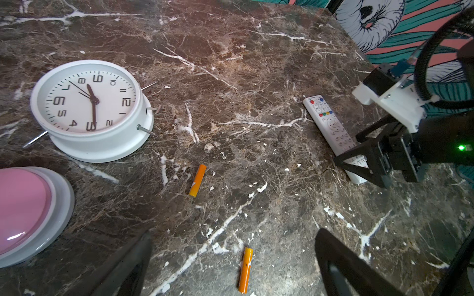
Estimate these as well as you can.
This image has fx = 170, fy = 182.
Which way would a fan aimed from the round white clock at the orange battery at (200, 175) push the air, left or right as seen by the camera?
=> Right.
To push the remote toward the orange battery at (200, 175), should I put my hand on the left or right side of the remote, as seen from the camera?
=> Right.
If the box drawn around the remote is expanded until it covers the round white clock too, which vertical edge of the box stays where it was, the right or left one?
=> Right.
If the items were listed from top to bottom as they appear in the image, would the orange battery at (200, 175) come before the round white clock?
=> No.
